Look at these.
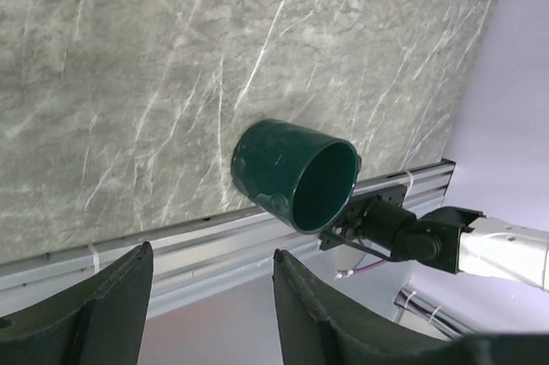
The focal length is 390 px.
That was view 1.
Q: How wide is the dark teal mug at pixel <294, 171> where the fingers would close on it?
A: 3.2 inches.
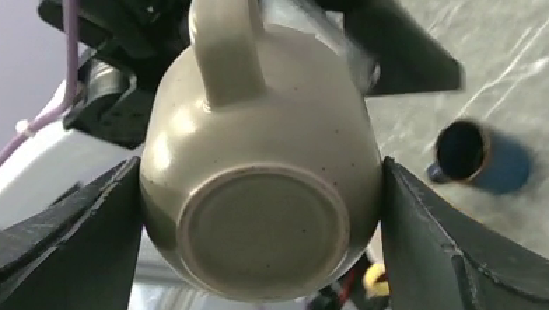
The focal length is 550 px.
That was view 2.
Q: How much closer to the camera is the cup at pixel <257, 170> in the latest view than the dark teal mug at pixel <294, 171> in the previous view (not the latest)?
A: 7.8 inches.
